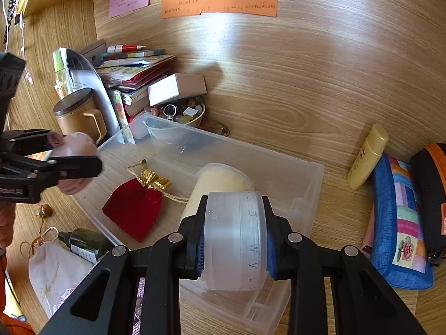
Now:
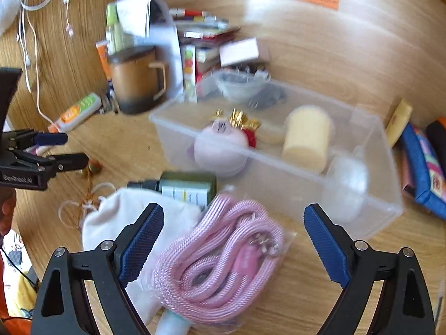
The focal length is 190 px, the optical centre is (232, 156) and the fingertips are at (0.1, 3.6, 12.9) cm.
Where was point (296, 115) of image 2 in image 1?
[203, 175]
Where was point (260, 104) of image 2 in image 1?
[188, 147]
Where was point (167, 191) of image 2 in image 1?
[73, 248]
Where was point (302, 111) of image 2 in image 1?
[208, 171]
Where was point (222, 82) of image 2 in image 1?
[149, 126]
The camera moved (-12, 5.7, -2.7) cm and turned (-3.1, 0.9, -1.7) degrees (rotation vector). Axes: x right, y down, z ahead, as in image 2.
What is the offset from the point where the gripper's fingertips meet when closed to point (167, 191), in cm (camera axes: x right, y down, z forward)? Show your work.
Match in image 1: (73, 248)
Lens distortion: too large to triangulate
Depth ≈ 16.3 cm
Right of the camera ≈ -5.9 cm
Down from the camera ≈ 3.2 cm
From the fingertips = (right, down, depth) − fingertips = (-5.9, 3.2, 16.3) − (0.1, 3.6, 12.9) = (-6.0, -0.4, 3.4) cm
Is that point where the fingertips would close? no
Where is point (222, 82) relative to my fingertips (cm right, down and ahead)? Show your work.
Match in image 1: (149, 126)
Lens distortion: too large to triangulate
Depth ≈ 30.0 cm
Right of the camera ≈ -1.6 cm
Down from the camera ≈ -12.3 cm
From the fingertips = (right, down, depth) − fingertips = (-1.6, -12.3, 30.0) − (0.1, 3.6, 12.9) = (-1.7, -15.9, 17.1) cm
Is that point where the fingertips would close? no
